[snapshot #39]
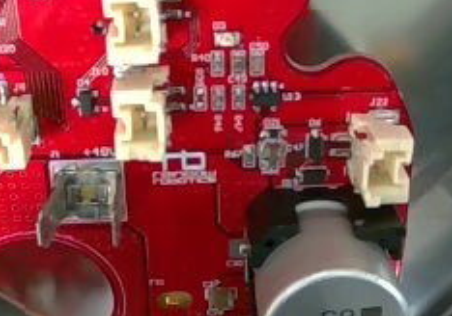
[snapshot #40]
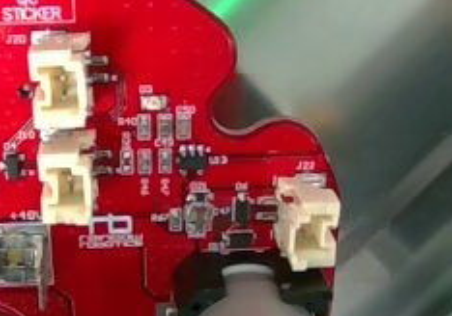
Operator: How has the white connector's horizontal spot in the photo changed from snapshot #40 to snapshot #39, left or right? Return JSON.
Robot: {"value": "right"}
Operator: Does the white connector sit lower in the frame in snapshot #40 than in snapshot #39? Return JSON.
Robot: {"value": "yes"}
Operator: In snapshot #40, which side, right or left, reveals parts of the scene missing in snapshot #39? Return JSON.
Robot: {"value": "right"}
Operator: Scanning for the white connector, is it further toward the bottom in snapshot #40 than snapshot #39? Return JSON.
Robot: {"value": "yes"}
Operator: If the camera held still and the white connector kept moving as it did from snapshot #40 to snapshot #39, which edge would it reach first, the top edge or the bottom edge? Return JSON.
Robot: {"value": "the top edge"}
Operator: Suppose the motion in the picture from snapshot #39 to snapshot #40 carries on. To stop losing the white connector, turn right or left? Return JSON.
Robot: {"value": "left"}
